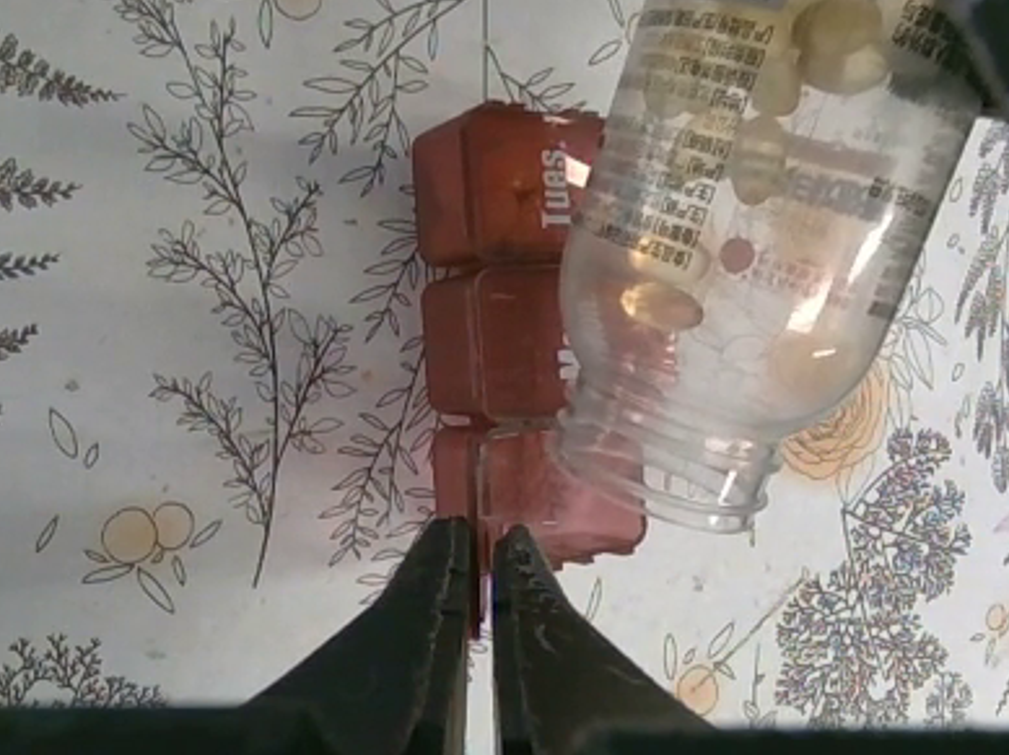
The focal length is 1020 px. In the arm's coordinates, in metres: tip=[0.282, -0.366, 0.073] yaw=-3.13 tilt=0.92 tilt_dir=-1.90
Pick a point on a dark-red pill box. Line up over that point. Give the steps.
Dark-red pill box: pixel (494, 294)
Going straight down, the gripper lands at: (361, 506)
Error right in the picture ≈ 0.012 m
Error up in the picture ≈ 0.040 m
Picture right, in the arm's axes = (cos(yaw), sin(yaw)) = (cos(-3.13), sin(-3.13)) = (-1.000, -0.012)
Picture up, in the arm's axes = (-sin(yaw), cos(yaw)) = (0.012, -1.000)
Move = error right × picture right + error up × picture up = 0.012 × (-1.000, -0.012) + 0.040 × (0.012, -1.000) = (-0.012, -0.040) m
Goal = tip + move = (0.282, -0.366) + (-0.012, -0.040) = (0.270, -0.406) m
Distance to move = √((-0.012)² + (-0.040)²) = 0.042 m
Lined up to begin with (within 0.02 m)? 0.042 ≥ 0.02, so no
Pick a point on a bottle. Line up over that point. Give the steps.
Bottle: pixel (774, 227)
Going straight down, the gripper lands at: (361, 506)
Error right in the picture ≈ 0.029 m
Error up in the picture ≈ 0.045 m
Picture right, in the arm's axes = (cos(yaw), sin(yaw)) = (cos(-3.13), sin(-3.13)) = (-1.000, -0.012)
Picture up, in the arm's axes = (-sin(yaw), cos(yaw)) = (0.012, -1.000)
Move = error right × picture right + error up × picture up = 0.029 × (-1.000, -0.012) + 0.045 × (0.012, -1.000) = (-0.028, -0.045) m
Goal = tip + move = (0.282, -0.366) + (-0.028, -0.045) = (0.254, -0.411) m
Distance to move = √((-0.028)² + (-0.045)²) = 0.053 m
Lined up to begin with (within 0.02 m)? 0.053 ≥ 0.02, so no
